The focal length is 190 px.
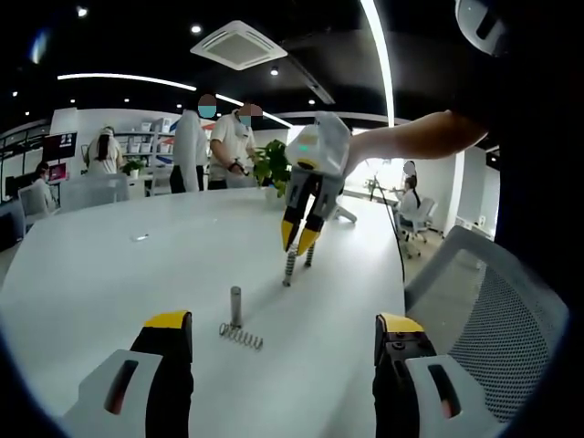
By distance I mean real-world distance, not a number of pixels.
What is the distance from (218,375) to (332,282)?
0.255m

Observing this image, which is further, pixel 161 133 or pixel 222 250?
pixel 161 133

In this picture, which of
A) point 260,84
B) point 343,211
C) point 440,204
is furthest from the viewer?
point 440,204

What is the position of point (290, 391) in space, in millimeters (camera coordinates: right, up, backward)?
(4, -155, -132)

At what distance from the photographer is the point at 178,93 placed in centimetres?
356.1

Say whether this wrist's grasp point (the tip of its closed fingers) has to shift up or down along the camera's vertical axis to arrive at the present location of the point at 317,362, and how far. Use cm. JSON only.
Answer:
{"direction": "down", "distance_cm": 8.9}

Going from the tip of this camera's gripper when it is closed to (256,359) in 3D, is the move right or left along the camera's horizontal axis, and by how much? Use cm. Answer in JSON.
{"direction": "left", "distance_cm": 3.5}

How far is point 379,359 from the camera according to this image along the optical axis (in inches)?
2.78

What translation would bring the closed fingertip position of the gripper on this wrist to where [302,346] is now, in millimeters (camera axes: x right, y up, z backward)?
(15, -80, -77)

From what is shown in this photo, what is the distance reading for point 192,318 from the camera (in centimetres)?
20.6

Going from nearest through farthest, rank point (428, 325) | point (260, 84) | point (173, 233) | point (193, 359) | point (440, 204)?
point (193, 359)
point (428, 325)
point (173, 233)
point (260, 84)
point (440, 204)

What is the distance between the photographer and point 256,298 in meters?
0.270

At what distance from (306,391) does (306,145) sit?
10.47 inches

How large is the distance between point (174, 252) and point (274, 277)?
0.225 m

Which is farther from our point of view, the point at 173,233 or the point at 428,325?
the point at 173,233

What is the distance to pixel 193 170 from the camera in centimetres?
123.8

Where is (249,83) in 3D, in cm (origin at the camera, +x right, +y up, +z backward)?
(-84.7, 325.8, -342.8)

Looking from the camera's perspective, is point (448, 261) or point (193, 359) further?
point (448, 261)

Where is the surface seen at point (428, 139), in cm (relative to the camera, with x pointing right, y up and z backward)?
(23.2, 14.4, -22.7)

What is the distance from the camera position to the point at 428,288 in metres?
0.276

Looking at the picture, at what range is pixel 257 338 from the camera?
0.645ft

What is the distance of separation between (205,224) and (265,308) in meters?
0.402

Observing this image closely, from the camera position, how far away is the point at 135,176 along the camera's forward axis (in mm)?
2366

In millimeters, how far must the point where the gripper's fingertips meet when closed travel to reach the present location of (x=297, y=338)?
117

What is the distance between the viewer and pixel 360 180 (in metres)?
4.166

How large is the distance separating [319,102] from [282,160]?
4.538m

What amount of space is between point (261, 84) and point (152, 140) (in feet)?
10.044
